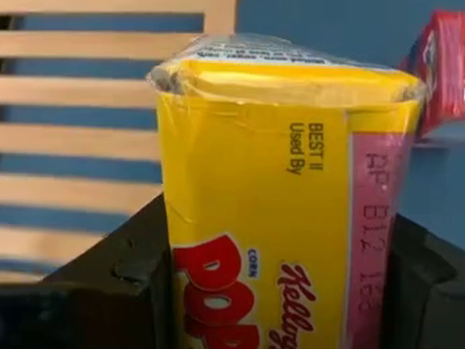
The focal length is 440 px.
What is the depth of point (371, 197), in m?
0.07
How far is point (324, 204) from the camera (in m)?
0.07
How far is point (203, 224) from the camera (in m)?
0.07
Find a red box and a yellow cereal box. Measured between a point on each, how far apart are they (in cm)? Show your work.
Red box: at (461, 55), depth: about 25.4 cm
Yellow cereal box: at (288, 120), depth: about 6.4 cm
Difference in the image plane: about 13.8 cm
Depth difference = 25.4 - 6.4 = 19.0 cm
Total distance = sqrt(difference in the image plane^2 + depth difference^2) = sqrt(13.8^2 + 19.0^2) = 23.5 cm
